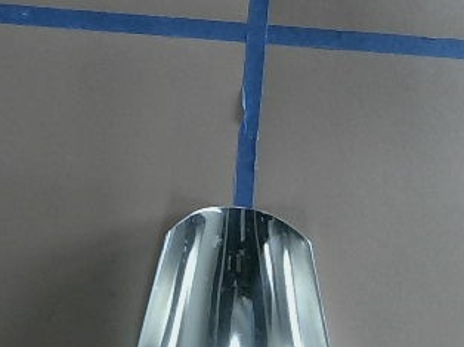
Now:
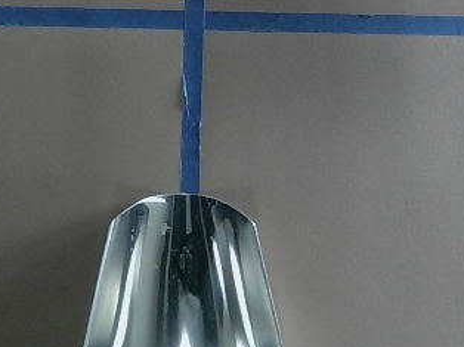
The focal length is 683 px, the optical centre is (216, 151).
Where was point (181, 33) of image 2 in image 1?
[242, 45]
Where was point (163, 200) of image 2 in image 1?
[219, 211]
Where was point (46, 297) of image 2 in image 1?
[94, 303]
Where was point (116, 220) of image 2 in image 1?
[172, 230]
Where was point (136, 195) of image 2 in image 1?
[192, 206]
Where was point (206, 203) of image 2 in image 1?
[261, 217]
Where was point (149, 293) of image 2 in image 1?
[201, 305]
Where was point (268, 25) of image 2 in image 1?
[330, 43]
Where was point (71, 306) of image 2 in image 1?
[118, 313]
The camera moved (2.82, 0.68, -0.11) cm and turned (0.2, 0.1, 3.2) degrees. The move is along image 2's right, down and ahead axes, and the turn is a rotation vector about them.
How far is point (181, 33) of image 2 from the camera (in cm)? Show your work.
Match in image 1: (242, 45)
Lens distortion: small
With the camera's turn undone = (242, 45) rotated by (-0.2, -0.1, -3.2) degrees = (235, 46)
Parallax in x = 235 - 181 = 54 px
Pixels from centre = 235 - 216 = 19 px
Depth = (focal length * move right - pixels from centre * move ahead) / parallax = (683 * 2.82 - 19 * (-0.11)) / 54 = (1926.06 - (-2.09)) / 54 = 1928.15 / 54 = 35.7 cm
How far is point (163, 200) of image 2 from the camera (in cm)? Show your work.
Match in image 1: (219, 211)
Lens distortion: small
With the camera's turn undone = (219, 211) rotated by (-0.2, -0.1, -3.2) degrees = (221, 213)
Parallax in x = 221 - 163 = 58 px
Pixels from centre = 221 - 216 = 5 px
Depth = (focal length * move right - pixels from centre * move ahead) / parallax = (683 * 2.82 - 5 * (-0.11)) / 58 = (1926.06 - (-0.55)) / 58 = 1926.61 / 58 = 33.2 cm
